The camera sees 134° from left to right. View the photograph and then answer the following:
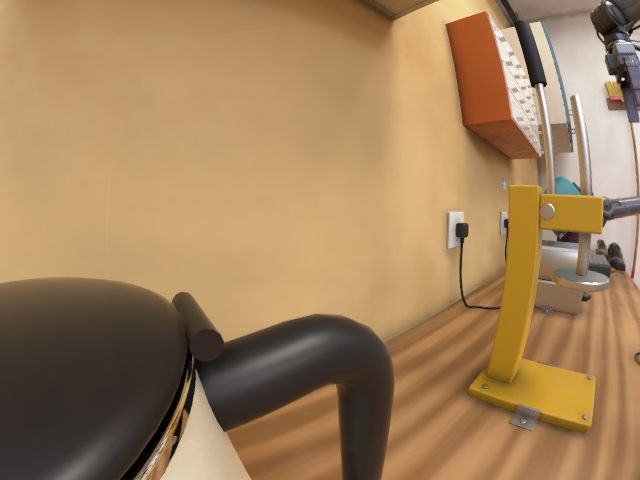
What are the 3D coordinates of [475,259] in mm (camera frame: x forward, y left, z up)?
(700, -450, -56)

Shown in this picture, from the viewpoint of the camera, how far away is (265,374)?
0.197 ft

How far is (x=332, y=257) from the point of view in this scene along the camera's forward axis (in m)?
0.371

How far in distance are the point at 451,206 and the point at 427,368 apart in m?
0.373

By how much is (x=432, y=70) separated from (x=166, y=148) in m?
0.584

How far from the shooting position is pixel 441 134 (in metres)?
0.535

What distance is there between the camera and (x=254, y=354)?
0.206 feet

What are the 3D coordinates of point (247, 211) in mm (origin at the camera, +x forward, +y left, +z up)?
(292, 80, 31)

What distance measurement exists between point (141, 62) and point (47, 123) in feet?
0.378

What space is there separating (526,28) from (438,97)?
0.301 m

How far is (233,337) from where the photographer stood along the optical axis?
292 millimetres

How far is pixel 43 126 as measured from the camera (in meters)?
0.146

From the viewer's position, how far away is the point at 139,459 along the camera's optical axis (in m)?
0.020

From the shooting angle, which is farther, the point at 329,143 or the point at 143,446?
the point at 329,143

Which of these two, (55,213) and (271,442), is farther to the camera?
(271,442)

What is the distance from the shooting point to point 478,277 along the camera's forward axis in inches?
28.86

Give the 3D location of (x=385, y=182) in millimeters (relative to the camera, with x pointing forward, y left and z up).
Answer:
(426, -106, 93)

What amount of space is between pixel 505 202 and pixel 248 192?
99.8 centimetres

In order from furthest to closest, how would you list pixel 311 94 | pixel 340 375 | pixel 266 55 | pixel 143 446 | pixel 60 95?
pixel 311 94
pixel 266 55
pixel 60 95
pixel 340 375
pixel 143 446

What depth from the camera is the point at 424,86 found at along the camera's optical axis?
0.489 m

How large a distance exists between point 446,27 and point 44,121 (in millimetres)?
915

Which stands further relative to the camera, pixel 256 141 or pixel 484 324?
pixel 484 324

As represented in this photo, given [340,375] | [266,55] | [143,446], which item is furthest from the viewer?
[266,55]
